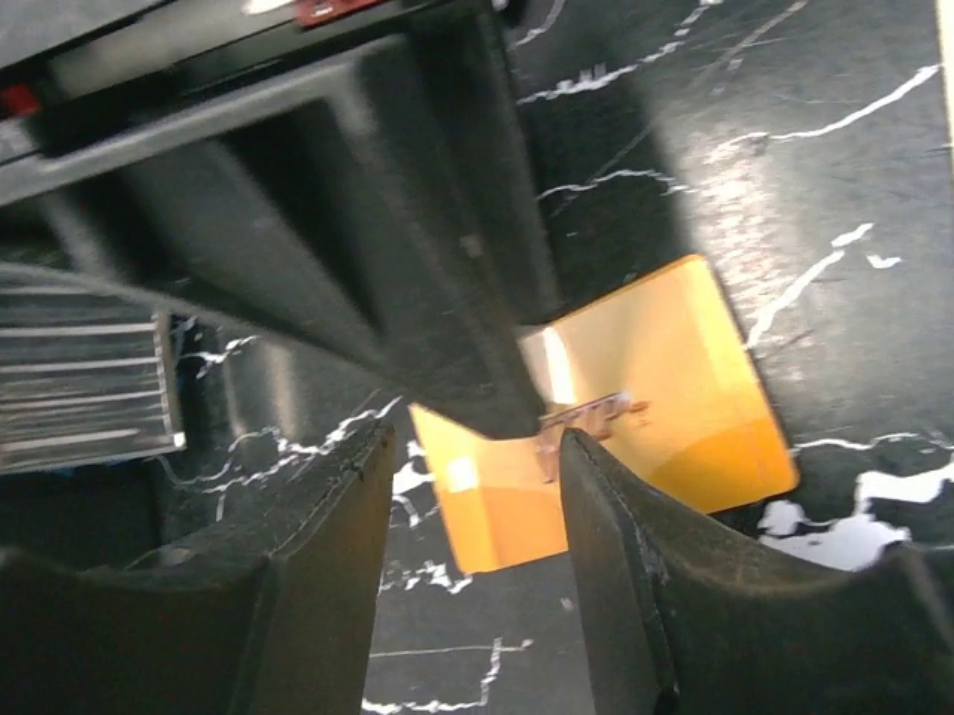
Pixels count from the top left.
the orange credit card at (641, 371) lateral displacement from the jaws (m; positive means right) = 0.04
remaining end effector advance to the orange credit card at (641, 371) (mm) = 14
